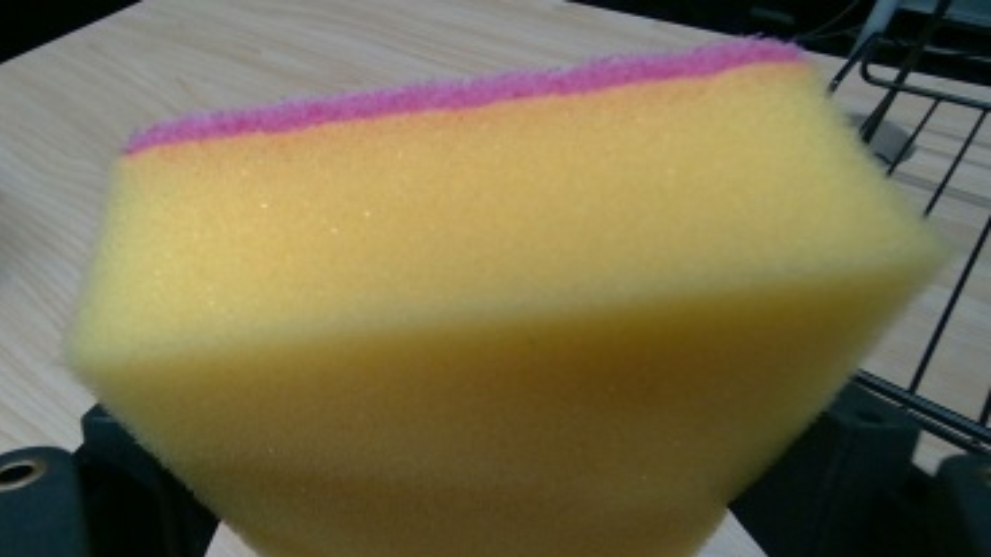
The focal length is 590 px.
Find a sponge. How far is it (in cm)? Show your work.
Location: (486, 305)
Endpoints: (103, 401), (917, 289)
Apparent size = sqrt((917 - 103)**2 + (401 - 289)**2) = 822 px
True size ~ 5.7 cm
Depth = focal length * true size / apparent size = 590 * 5.7 / 822 = 4.1 cm
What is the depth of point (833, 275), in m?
0.04
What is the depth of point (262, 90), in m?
0.39
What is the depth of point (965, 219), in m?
0.26
